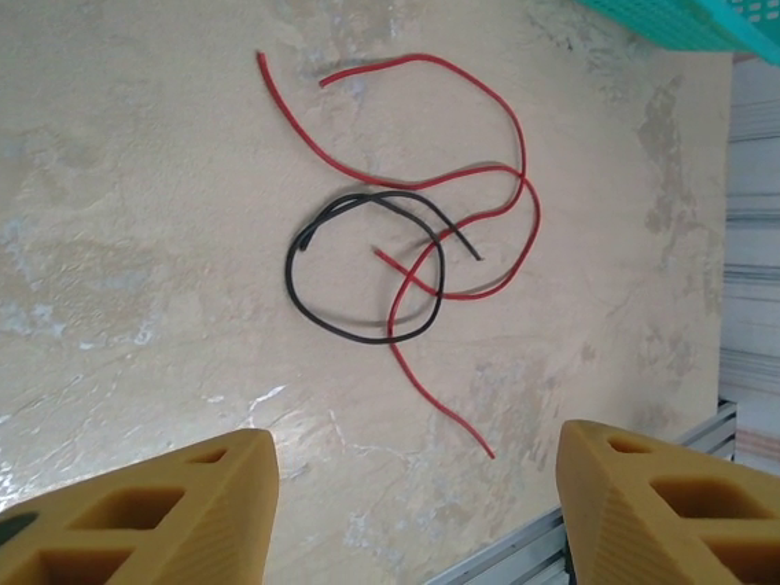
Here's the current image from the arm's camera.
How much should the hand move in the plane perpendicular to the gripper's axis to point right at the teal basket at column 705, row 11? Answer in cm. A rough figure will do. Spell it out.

Right: nineteen centimetres, up: six centimetres

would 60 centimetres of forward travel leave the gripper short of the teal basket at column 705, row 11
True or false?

False

